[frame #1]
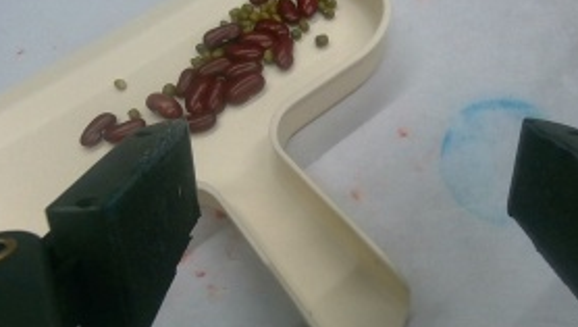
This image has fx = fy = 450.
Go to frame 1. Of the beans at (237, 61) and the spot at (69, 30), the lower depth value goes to the beans at (237, 61).
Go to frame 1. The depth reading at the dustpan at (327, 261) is 13.9 cm.
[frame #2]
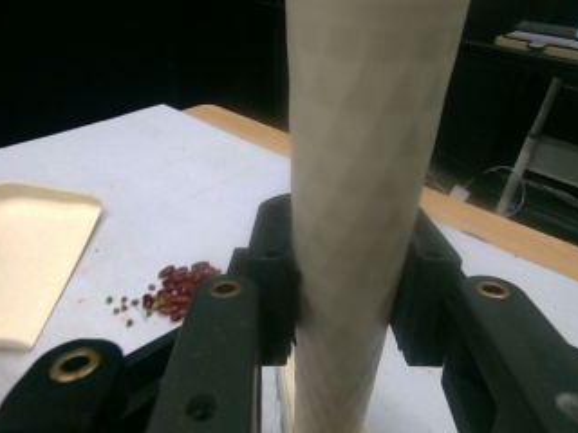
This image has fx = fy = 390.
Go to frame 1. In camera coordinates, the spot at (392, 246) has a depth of 13.8 cm.
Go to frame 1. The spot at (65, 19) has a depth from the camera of 22.3 cm.
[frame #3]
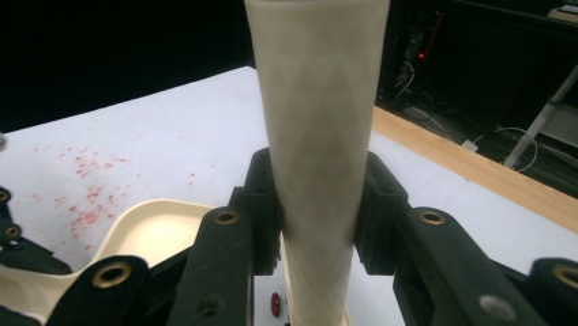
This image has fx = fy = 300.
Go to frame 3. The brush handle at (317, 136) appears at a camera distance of 6.3 cm.
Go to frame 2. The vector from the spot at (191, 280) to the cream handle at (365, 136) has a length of 30.8 cm.
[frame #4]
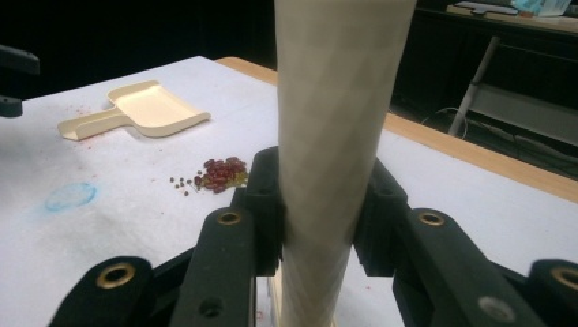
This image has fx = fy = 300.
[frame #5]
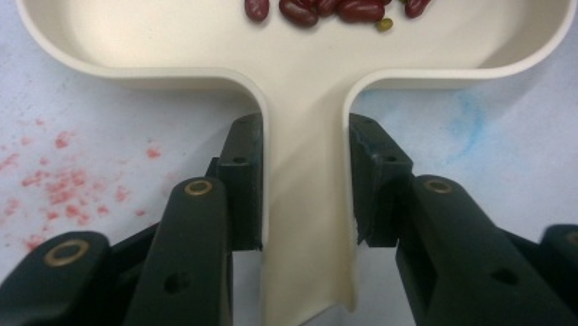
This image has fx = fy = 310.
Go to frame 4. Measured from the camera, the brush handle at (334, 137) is 6.3 cm away.
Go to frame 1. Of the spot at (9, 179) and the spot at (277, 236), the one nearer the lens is the spot at (277, 236).
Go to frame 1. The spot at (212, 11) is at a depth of 20.7 cm.
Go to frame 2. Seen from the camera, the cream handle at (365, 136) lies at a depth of 5.8 cm.
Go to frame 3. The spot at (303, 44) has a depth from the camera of 5.2 cm.
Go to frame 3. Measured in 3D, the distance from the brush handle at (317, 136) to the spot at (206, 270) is 3.4 cm.
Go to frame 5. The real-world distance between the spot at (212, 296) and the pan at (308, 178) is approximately 6.1 cm.
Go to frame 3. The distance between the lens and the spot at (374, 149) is 36.8 cm.
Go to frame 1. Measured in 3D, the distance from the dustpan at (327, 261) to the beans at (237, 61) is 8.9 cm.
